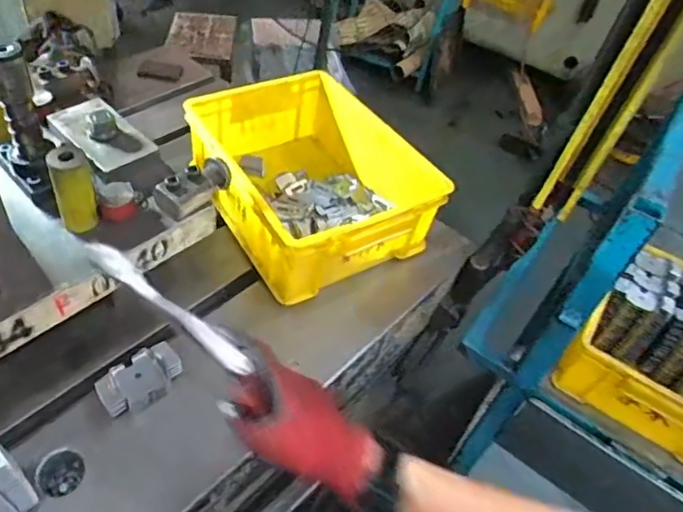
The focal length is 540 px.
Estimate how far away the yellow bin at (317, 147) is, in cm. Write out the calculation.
Endpoints: (248, 260), (449, 177)
Real span ≈ 32.8 cm
Apparent span = √((449 - 248)² + (260 - 177)²) = 217 px
Distance from the camera = focal length × real span / apparent span = 540 × 32.8 / 217 = 81.6 cm
